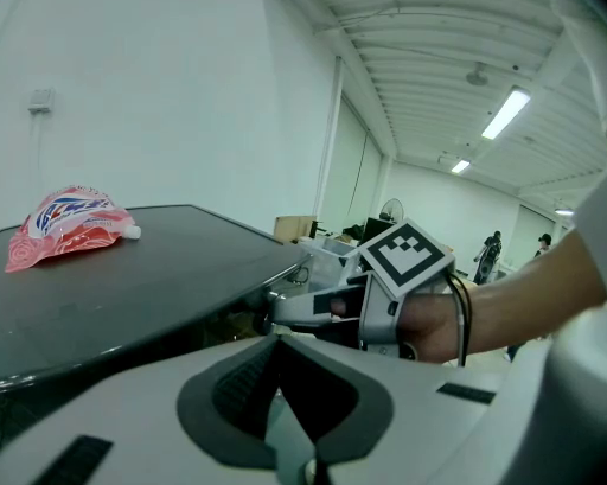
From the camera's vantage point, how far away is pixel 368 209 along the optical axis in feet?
14.941

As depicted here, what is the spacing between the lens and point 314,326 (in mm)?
164

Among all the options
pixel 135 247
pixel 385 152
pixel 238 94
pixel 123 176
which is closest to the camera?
pixel 135 247

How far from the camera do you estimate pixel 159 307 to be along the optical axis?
4.35 inches

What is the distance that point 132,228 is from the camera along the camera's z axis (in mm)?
200

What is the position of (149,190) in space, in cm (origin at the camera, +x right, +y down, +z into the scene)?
(-64.1, -23.2, 57.3)

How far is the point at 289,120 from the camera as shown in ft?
3.779

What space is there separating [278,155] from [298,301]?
1211mm

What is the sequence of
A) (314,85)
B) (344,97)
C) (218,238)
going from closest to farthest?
(218,238), (314,85), (344,97)

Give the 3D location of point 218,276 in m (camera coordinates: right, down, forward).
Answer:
(-0.091, 0.038, 0.177)

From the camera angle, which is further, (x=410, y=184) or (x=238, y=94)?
(x=410, y=184)

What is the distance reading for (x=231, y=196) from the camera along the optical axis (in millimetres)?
961

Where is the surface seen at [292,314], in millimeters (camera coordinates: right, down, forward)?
(-10, 74, 173)

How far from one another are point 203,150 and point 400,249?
920 millimetres

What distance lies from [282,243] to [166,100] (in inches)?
31.97

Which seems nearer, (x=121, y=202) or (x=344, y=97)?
(x=121, y=202)

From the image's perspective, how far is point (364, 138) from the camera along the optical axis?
297.4 centimetres

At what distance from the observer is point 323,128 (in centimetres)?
154.9

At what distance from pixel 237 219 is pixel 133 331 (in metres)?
1.039

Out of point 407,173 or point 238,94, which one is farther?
point 407,173

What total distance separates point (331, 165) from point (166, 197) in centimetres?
203.1

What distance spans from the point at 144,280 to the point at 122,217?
0.634 ft

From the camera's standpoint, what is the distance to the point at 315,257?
1.508 meters
